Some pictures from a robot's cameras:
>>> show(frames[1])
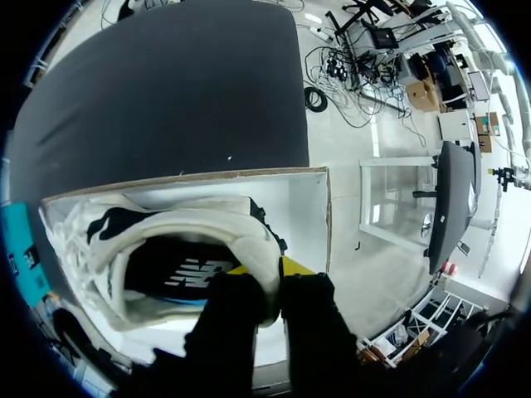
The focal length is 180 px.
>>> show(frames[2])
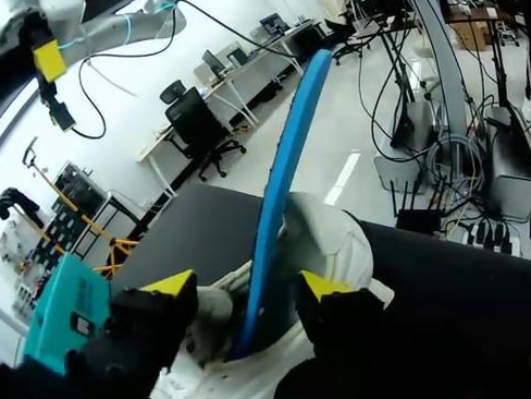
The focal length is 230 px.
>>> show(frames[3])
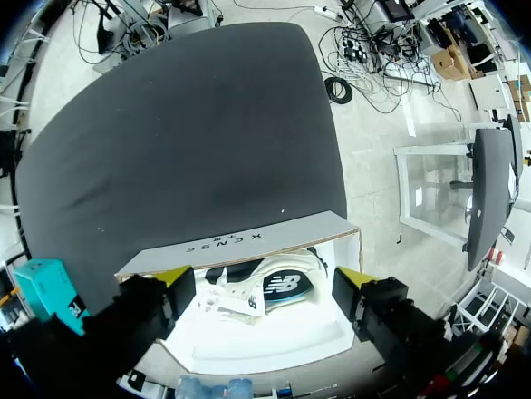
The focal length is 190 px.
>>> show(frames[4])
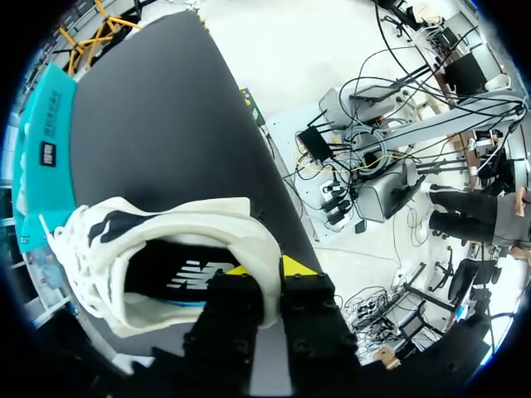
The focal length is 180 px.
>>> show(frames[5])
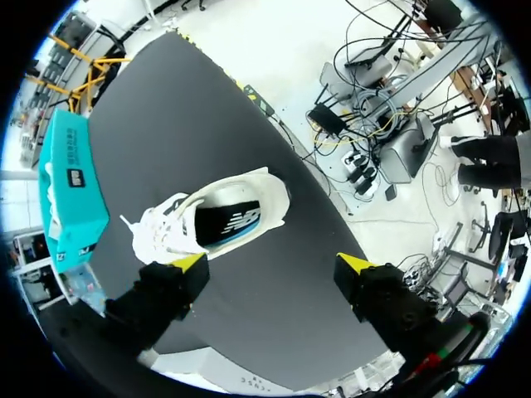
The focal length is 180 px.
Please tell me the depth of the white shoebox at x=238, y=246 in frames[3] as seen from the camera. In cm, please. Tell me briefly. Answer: Depth: 26.1 cm.
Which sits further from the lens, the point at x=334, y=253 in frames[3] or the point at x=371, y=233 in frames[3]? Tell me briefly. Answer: The point at x=371, y=233 in frames[3] sits farther back.
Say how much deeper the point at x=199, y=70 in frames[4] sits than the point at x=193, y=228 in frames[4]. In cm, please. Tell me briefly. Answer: Something like 13.3 cm.
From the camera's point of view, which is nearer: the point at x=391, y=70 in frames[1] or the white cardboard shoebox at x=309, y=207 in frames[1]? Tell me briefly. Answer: Looks like the white cardboard shoebox at x=309, y=207 in frames[1].
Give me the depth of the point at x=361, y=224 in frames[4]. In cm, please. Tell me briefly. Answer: 108.1 cm.
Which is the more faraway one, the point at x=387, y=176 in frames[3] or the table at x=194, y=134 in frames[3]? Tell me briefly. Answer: I'd go with the point at x=387, y=176 in frames[3].
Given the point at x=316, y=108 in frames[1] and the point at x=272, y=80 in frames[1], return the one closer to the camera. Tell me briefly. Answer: Looks like the point at x=272, y=80 in frames[1].
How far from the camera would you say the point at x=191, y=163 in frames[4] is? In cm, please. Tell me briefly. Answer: Around 23.4 cm.
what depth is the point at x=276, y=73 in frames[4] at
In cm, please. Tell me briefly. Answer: Somewhere near 102.7 cm.
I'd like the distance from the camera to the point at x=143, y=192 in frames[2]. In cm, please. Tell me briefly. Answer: The depth is 291.8 cm.
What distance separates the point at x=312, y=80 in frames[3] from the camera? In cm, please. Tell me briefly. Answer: Maybe 28.8 cm.
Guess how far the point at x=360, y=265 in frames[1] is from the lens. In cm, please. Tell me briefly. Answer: Estimated at 135.6 cm.
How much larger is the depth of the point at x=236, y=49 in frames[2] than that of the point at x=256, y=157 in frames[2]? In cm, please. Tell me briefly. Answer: About 48.6 cm.
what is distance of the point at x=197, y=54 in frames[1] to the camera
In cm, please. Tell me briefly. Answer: Somewhere near 19.6 cm.
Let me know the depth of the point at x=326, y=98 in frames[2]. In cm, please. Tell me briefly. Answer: The depth is 245.9 cm.
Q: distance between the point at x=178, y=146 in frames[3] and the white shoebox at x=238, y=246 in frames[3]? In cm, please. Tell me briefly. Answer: That's roughly 19.4 cm.
